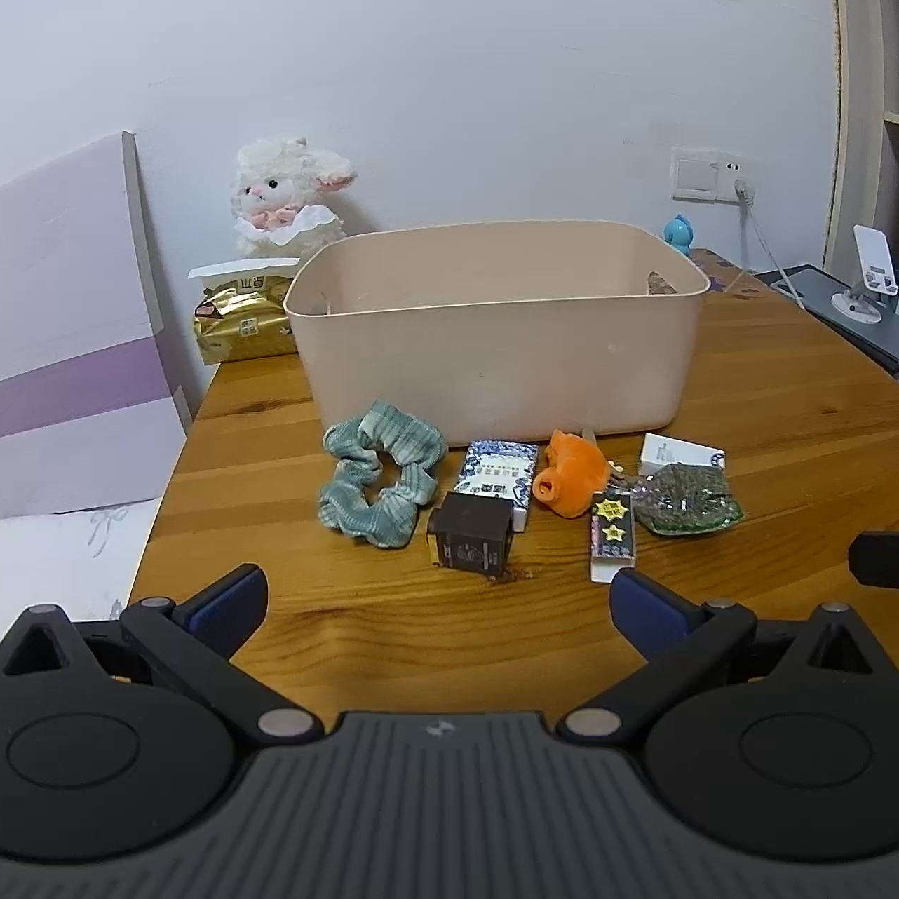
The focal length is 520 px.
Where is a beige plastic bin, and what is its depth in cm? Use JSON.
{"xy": [500, 330], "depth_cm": 31.2}
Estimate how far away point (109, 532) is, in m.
0.703
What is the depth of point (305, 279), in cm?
39.9
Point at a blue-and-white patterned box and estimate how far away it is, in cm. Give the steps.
Pixel: (496, 466)
Edges: (458, 476), (531, 489)
Size in the image = sqrt((531 - 458)^2 + (489 - 476)^2) = 74 px
Physical size: about 4.7 cm
Distance from the camera = focal length * physical size / size in the image = 520 * 4.7 / 74 = 33.0 cm
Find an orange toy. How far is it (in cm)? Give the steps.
Pixel: (578, 472)
Edges: (549, 465), (600, 491)
Size in the image = sqrt((600 - 549)^2 + (491 - 465)^2) = 57 px
Physical size: about 3.7 cm
Distance from the camera = focal length * physical size / size in the image = 520 * 3.7 / 57 = 33.8 cm
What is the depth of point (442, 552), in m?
0.295
